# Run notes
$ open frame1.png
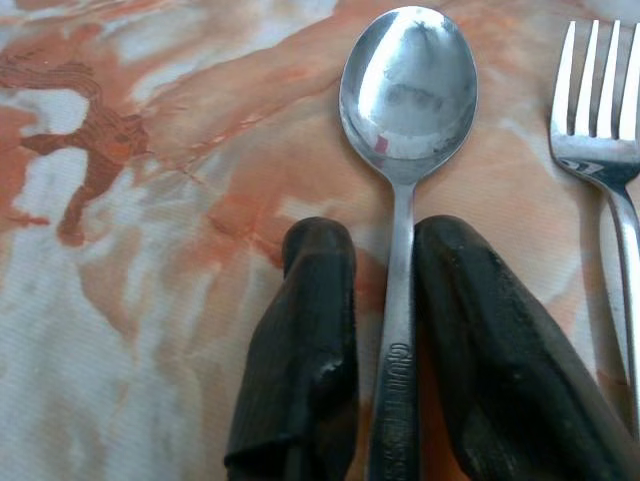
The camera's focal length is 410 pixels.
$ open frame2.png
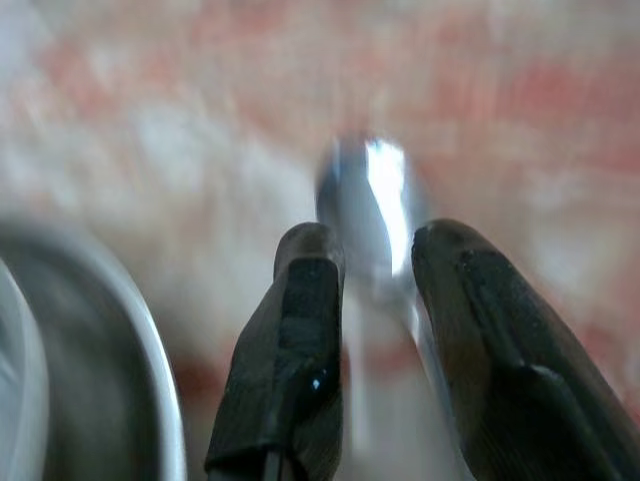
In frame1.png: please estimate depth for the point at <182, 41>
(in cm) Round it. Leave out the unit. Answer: 15
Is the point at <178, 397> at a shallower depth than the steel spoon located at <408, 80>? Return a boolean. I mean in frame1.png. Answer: True
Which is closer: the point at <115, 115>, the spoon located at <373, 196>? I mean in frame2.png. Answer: spoon located at <373, 196>
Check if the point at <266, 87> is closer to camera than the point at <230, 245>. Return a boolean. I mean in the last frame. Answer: False
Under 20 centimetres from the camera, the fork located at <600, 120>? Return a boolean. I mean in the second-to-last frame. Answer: True
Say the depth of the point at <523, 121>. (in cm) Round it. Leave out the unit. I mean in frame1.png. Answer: 12
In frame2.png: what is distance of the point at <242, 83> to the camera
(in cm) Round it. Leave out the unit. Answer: 20
